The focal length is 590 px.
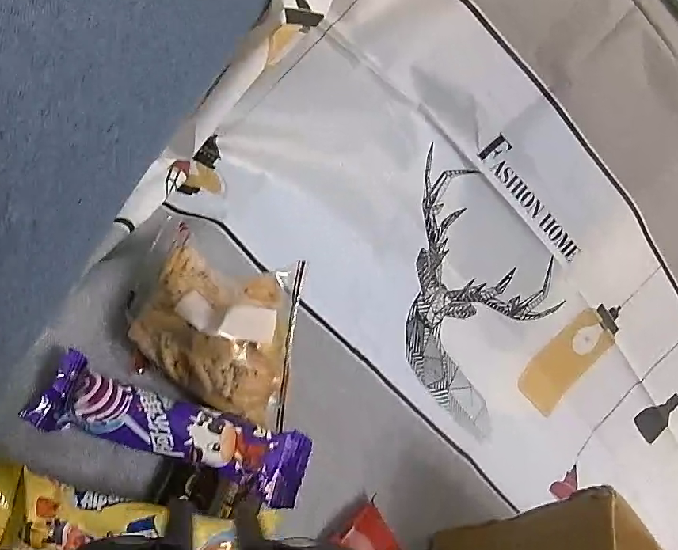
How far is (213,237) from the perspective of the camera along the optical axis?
35.8 cm

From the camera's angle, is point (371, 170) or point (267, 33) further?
point (371, 170)

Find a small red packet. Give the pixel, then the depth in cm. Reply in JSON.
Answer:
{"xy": [364, 532], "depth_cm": 31.8}

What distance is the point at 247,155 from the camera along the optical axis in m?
0.435

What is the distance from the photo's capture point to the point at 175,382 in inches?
10.45

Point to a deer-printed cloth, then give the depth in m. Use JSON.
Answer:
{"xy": [471, 200], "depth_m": 0.501}

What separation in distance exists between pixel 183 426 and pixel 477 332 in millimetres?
360

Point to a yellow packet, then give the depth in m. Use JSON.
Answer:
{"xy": [68, 509], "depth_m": 0.185}

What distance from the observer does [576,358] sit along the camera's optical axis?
564 mm

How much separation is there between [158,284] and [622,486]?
61.2cm

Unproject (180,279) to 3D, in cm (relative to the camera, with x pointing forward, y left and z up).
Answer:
(26.5, 7.2, -0.1)

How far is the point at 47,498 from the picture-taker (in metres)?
0.180

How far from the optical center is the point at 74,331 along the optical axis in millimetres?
254

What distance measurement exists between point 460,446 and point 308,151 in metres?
0.257

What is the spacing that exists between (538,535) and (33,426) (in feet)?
0.939

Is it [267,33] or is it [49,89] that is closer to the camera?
[49,89]

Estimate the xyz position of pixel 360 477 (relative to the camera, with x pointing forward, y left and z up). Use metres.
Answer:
(0.347, -0.016, -0.122)

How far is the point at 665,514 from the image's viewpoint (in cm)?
66.2

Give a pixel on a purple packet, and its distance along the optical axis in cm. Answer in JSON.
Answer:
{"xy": [171, 434], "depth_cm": 22.9}

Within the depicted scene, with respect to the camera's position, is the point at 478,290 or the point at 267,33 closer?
the point at 267,33

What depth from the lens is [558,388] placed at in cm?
57.2
